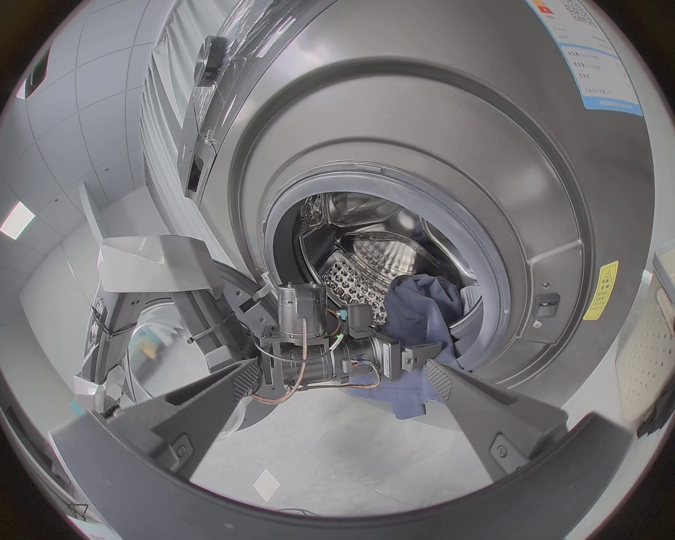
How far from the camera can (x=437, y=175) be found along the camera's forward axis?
0.332ft

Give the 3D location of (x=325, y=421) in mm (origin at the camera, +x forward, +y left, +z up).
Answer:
(517, 44, -527)

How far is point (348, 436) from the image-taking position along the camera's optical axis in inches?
17.37

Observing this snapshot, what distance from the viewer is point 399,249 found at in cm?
48.4

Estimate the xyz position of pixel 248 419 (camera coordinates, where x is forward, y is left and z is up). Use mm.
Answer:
(334, 216, -364)

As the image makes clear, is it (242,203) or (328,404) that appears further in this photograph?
(328,404)

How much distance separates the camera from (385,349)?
0.654 feet

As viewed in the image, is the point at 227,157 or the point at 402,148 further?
the point at 227,157

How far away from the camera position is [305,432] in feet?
1.644

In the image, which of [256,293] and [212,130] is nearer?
[212,130]

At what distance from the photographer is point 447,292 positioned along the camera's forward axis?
32.7 cm

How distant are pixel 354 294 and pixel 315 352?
364 mm

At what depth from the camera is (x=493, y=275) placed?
0.108 meters

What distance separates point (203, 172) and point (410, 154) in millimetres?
295

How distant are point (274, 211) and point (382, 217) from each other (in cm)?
31.6

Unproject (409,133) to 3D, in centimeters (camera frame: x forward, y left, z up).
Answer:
(9.4, -4.5, 8.5)

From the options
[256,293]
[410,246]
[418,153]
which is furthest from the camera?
[410,246]

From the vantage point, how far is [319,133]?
0.123 m

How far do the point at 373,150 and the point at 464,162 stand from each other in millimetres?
61

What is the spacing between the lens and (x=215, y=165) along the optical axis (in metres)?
0.198

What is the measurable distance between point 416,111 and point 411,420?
2.113ft

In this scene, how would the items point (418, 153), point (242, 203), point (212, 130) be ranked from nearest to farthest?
point (418, 153) → point (212, 130) → point (242, 203)

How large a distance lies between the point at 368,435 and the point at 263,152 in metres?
0.693
